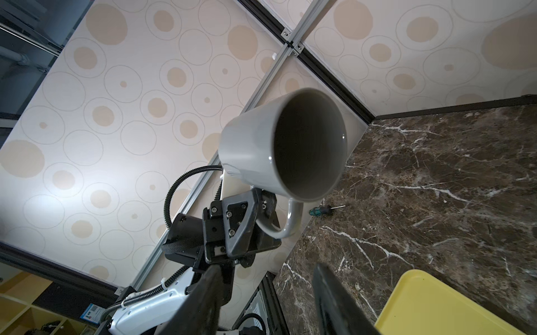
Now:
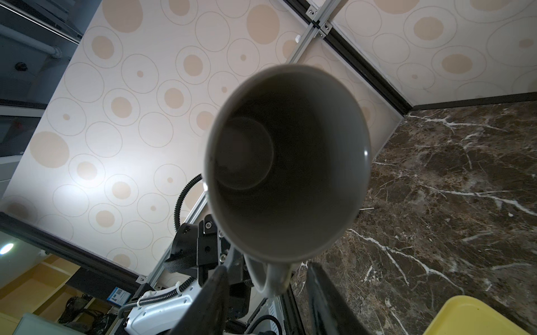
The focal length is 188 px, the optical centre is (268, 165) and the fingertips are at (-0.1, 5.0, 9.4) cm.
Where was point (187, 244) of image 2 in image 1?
[182, 232]
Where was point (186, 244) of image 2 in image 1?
[181, 232]
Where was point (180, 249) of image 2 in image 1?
[177, 235]
